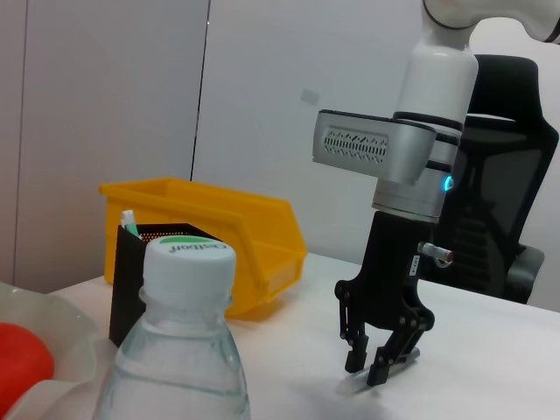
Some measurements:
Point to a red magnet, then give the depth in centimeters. The camera can't see the red magnet from here.
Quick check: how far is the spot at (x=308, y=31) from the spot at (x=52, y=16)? Around 42.0 cm, point to point.
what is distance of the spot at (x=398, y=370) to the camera 51.2 cm, roughly.
